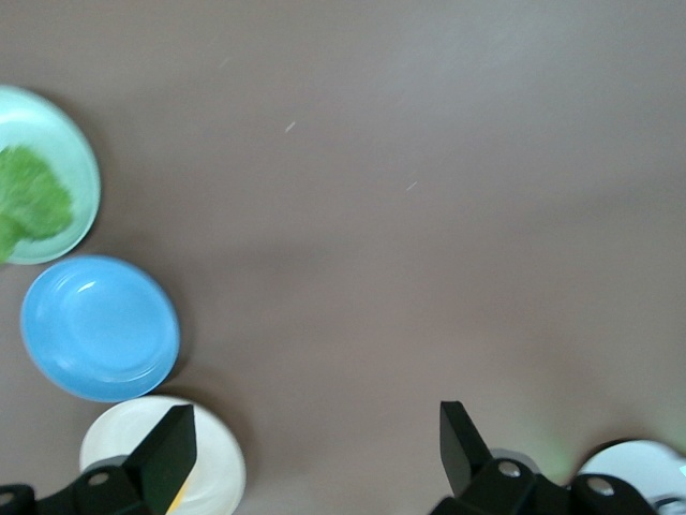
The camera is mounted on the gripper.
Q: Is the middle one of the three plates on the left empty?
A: Yes, it's empty.
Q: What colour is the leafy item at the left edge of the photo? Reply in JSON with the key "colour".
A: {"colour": "green"}
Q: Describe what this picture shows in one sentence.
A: Three round plates, one pale green with a leafy item on it, one blue and one white, sit along the left of a greyish-brown surface, with black gripper parts at the bottom and a white rounded object at the lower right.
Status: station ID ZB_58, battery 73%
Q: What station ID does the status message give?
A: ZB_58
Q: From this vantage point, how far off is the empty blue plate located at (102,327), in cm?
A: 55.4 cm.
